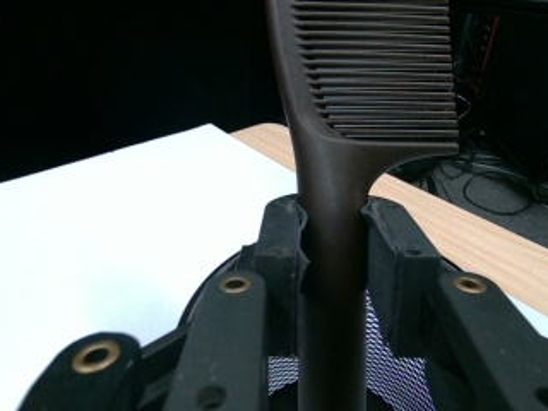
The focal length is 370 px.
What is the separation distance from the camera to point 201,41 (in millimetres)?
944

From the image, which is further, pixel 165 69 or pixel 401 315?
pixel 165 69

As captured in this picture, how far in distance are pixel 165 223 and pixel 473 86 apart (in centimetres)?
170.7

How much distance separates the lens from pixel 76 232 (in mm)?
300

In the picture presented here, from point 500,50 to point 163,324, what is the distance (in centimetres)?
177.5

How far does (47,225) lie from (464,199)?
56.05 inches

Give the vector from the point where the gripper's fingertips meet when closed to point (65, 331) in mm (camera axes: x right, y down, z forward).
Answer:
(-137, 66, 112)

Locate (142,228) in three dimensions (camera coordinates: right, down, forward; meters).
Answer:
(-0.102, 0.018, 0.301)

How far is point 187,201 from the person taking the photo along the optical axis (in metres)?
0.33

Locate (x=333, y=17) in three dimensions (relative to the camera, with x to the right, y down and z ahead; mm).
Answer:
(14, -44, 85)

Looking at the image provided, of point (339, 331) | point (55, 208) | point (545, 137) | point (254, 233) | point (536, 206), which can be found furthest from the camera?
point (536, 206)

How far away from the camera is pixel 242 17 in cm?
102.0

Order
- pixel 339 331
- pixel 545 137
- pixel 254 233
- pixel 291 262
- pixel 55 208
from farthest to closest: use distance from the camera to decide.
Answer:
pixel 545 137 → pixel 55 208 → pixel 254 233 → pixel 339 331 → pixel 291 262

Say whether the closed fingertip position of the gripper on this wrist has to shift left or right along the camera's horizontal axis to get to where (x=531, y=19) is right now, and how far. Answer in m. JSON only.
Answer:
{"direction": "right", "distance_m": 0.507}

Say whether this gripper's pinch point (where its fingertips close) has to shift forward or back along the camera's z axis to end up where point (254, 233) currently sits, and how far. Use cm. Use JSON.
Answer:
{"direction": "forward", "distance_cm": 17.8}

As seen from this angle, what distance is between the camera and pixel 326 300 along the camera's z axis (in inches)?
3.51

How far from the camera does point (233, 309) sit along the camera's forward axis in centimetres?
6.1

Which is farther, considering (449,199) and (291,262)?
(449,199)

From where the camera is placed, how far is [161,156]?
40.0 cm

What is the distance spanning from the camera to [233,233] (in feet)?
0.95

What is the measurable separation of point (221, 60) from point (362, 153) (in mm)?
1018

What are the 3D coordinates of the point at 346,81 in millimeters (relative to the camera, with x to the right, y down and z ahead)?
(17, -29, 85)

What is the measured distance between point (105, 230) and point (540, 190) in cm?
163.9

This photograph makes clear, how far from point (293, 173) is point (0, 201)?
0.26 metres

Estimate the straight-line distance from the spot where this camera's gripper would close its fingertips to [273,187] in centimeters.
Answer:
23.6

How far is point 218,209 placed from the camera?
31.9cm
